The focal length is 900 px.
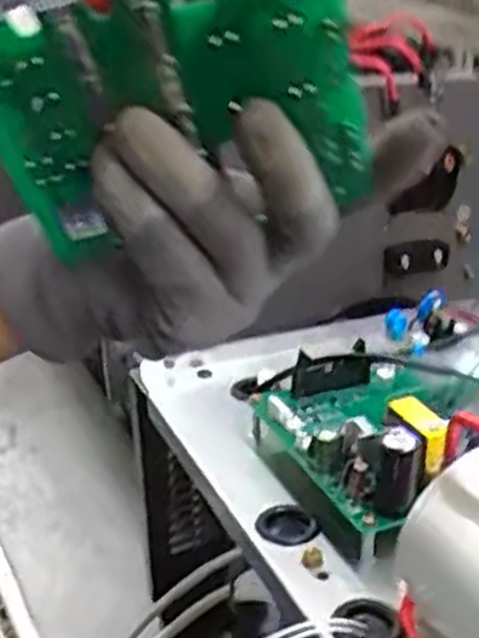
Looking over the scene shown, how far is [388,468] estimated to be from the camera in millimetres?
379

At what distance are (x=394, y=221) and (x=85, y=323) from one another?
395mm

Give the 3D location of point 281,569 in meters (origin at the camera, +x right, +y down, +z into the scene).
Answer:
(0.018, 0.109, 0.382)

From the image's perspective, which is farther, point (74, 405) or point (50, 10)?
point (74, 405)

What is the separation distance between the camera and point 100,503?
85.5 centimetres

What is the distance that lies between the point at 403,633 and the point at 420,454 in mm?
76

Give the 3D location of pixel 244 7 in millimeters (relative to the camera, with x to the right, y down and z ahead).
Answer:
(2, -90, 285)

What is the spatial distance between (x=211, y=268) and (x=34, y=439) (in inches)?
26.61

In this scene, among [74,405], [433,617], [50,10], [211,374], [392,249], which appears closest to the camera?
[50,10]

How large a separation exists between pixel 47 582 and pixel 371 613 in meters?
0.480

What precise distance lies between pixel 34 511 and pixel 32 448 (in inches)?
3.83

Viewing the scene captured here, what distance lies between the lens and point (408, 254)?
0.693 m

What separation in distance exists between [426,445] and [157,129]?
0.176m

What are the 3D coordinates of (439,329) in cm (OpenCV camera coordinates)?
(12.0, 0.6, 53.6)

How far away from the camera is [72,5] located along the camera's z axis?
28.6 cm

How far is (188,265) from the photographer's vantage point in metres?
0.317

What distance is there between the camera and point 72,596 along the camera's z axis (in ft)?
2.457

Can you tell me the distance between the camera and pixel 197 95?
1.020 feet

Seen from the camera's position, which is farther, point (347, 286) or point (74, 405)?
point (74, 405)

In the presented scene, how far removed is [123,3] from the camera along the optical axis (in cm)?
28.8

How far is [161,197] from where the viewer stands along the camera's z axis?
309 mm

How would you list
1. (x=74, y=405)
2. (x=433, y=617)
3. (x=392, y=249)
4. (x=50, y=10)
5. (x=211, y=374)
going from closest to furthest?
(x=50, y=10)
(x=433, y=617)
(x=211, y=374)
(x=392, y=249)
(x=74, y=405)

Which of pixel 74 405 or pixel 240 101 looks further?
pixel 74 405
